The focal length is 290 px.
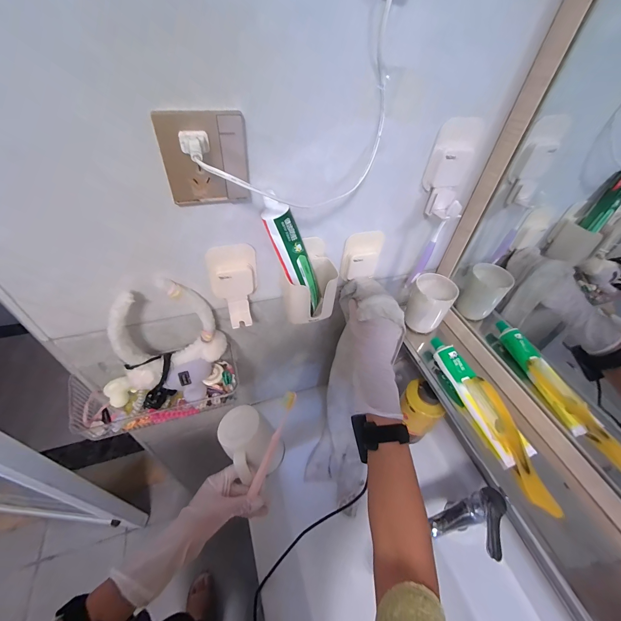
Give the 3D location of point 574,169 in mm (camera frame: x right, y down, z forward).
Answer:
(448, -240, 501)

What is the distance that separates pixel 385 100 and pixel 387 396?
373 mm

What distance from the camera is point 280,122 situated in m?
0.325

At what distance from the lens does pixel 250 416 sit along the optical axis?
1.545ft

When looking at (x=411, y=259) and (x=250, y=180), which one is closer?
(x=250, y=180)

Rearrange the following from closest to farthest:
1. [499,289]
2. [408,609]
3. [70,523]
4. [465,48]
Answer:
1. [408,609]
2. [465,48]
3. [499,289]
4. [70,523]

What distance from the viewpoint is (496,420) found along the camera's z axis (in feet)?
1.436

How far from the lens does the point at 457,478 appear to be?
2.057 feet

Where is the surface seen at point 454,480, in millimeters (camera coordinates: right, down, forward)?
(305, 362, 627)

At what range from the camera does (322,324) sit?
602 millimetres

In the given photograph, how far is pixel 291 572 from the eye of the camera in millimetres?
542

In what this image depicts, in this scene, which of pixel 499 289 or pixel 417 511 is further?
pixel 499 289

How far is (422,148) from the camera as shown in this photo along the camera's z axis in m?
0.391

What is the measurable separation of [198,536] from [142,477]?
123.2 cm

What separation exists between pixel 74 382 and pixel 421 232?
617 mm

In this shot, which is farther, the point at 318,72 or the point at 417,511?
the point at 417,511

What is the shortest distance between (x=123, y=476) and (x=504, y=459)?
1.501 m

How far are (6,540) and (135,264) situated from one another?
154.2 centimetres

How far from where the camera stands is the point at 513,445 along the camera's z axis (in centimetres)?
41.6

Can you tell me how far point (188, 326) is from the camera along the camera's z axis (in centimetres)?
49.3

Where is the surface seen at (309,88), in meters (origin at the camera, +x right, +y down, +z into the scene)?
(-0.001, -0.234, 0.310)

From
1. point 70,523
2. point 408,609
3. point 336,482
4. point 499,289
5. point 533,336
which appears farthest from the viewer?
point 70,523

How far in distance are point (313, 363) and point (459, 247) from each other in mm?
389
